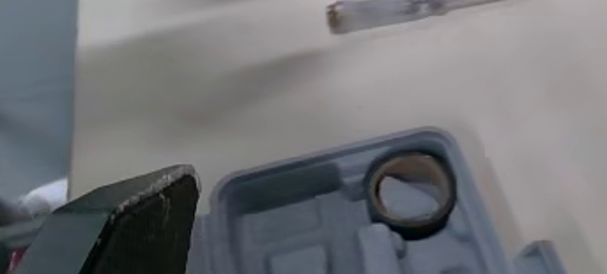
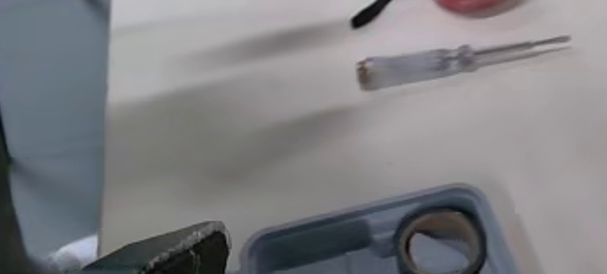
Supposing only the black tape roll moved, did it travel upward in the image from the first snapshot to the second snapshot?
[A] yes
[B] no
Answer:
[B] no
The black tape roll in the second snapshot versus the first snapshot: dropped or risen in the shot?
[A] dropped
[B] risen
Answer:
[A] dropped
